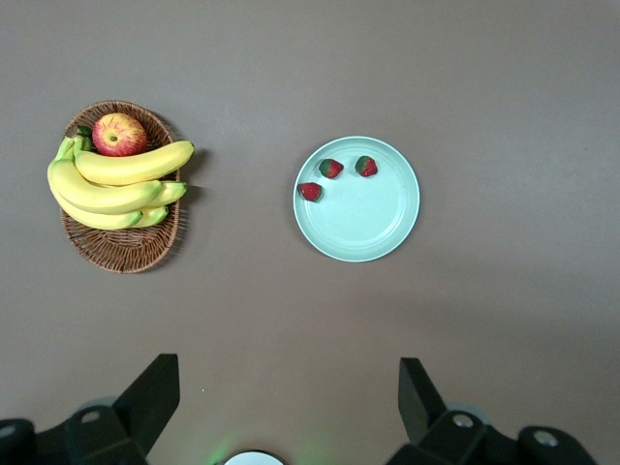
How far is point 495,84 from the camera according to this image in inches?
22.72

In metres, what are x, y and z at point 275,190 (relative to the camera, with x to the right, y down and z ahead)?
(-0.062, -0.077, 0.626)

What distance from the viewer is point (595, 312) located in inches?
24.37

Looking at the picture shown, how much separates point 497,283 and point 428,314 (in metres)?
0.12

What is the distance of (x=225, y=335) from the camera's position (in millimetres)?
671

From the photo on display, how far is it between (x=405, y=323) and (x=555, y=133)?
0.39 metres

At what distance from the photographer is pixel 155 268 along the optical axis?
2.170 feet

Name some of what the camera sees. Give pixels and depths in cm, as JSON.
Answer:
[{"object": "brown wicker basket", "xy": [117, 247], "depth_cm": 64.7}, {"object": "plate", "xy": [374, 223], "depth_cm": 61.5}]

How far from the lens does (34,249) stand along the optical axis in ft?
2.20

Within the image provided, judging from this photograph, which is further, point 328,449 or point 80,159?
point 328,449

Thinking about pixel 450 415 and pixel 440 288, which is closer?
pixel 450 415

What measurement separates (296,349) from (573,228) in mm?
502

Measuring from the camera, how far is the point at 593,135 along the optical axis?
578 millimetres

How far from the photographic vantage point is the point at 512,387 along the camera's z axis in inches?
25.45

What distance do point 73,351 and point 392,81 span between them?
74.4cm

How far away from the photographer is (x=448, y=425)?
0.10 m

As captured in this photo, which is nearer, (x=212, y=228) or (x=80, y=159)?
(x=80, y=159)

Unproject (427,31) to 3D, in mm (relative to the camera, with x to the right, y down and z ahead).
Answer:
(176, -315, 572)
